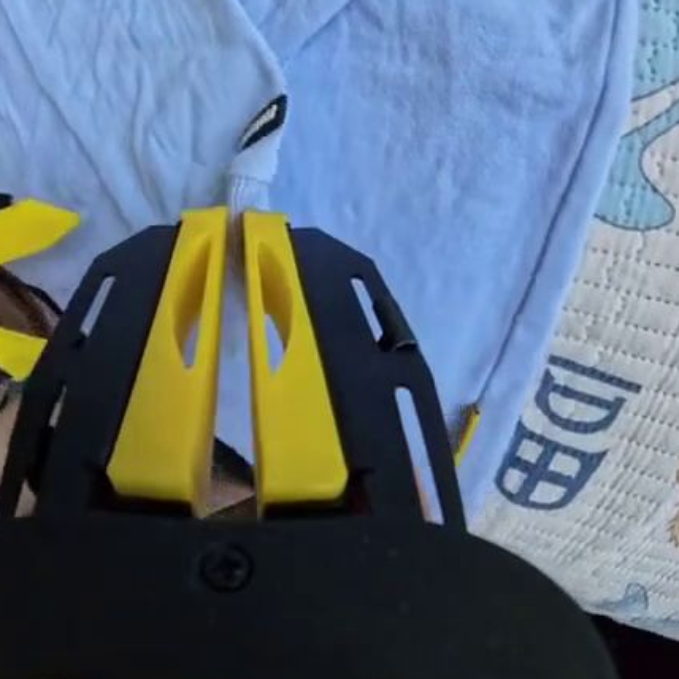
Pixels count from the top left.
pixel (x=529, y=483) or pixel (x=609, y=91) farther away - Pixel (x=529, y=483)
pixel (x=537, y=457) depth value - 21.3 cm
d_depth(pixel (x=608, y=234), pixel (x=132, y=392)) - 8.9 cm
